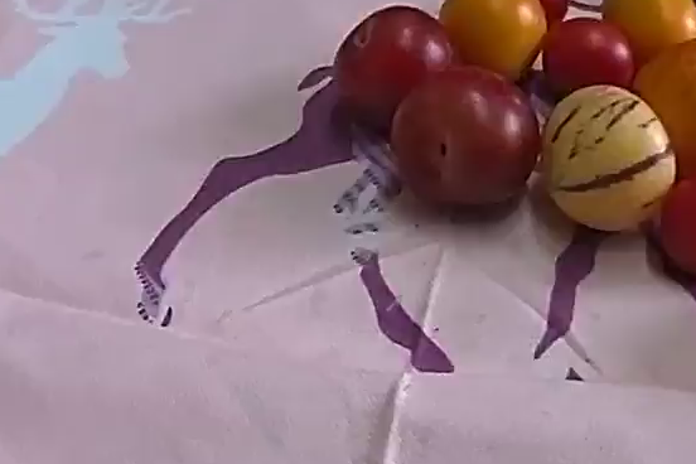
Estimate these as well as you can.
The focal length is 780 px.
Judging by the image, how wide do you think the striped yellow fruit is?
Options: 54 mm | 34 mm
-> 34 mm
